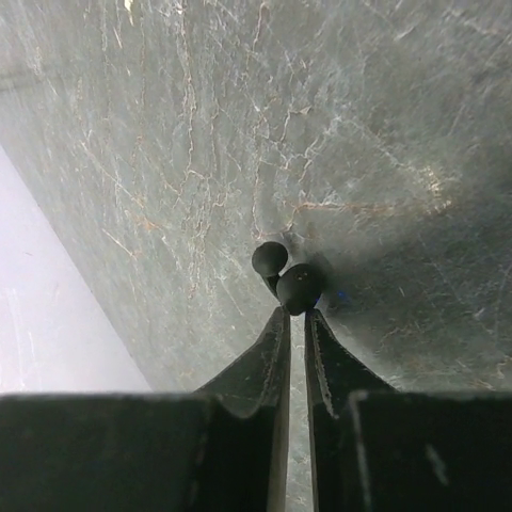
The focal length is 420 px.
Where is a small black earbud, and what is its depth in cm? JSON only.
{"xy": [301, 285], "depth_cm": 13.8}
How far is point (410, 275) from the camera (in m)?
0.109
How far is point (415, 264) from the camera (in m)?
0.106
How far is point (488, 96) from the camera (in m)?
0.073
